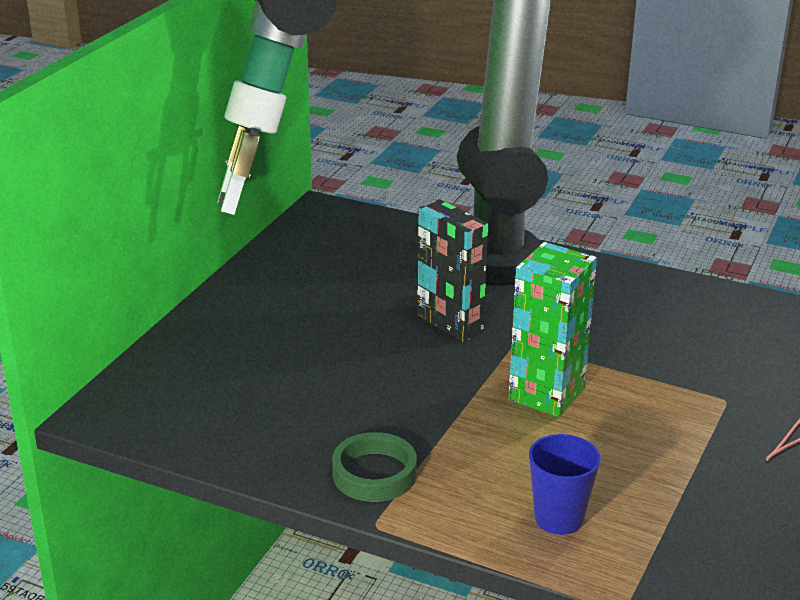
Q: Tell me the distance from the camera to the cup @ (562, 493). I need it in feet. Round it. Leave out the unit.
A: 4
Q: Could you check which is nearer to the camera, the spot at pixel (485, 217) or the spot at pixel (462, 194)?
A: spot at pixel (485, 217)
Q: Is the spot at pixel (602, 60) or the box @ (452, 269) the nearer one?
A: box @ (452, 269)
